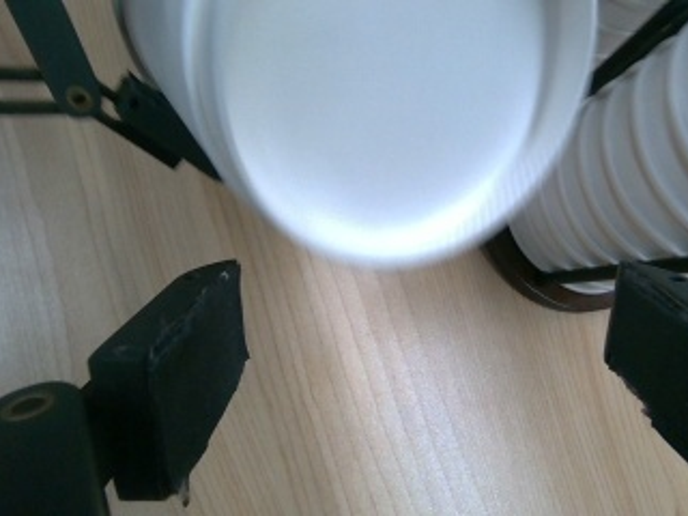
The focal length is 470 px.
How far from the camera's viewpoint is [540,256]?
215mm

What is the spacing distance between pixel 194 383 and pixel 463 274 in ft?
0.580

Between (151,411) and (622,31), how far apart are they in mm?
216

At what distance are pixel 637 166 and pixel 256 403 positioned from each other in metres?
0.174

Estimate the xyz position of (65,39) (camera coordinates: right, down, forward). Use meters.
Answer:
(-0.061, -0.048, 0.108)

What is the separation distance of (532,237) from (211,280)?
0.558 ft

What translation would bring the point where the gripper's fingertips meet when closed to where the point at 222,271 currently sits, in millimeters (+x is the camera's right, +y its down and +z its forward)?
(-41, -4, -20)

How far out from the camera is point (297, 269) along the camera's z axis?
0.719ft

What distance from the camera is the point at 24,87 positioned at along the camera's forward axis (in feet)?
0.710

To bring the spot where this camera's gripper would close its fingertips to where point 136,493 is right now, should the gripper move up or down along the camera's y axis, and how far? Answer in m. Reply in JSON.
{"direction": "down", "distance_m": 0.027}

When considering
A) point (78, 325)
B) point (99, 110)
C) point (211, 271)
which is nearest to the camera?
point (211, 271)

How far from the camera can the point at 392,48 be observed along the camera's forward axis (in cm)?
9.3

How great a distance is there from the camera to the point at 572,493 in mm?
217

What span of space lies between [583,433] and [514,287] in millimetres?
81

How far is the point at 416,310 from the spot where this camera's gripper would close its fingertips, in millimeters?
116

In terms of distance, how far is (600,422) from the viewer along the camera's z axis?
8.94 inches

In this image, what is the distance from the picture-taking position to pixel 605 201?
0.166m

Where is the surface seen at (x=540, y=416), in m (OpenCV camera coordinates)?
(0.097, 0.078, 0.223)

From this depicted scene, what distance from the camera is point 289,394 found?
0.207 metres

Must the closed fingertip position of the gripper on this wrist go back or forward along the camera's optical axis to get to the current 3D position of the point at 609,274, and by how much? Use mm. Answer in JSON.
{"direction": "forward", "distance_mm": 72}

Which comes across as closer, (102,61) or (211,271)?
(211,271)

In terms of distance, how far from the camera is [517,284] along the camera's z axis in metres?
0.230

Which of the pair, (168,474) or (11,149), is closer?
(168,474)

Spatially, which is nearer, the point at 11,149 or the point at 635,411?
the point at 11,149

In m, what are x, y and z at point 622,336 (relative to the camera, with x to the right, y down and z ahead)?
(0.054, 0.015, 0.086)

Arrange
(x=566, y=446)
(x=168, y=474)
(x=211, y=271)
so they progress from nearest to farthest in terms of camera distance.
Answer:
(x=168, y=474), (x=211, y=271), (x=566, y=446)

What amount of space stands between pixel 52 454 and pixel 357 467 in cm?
17.1
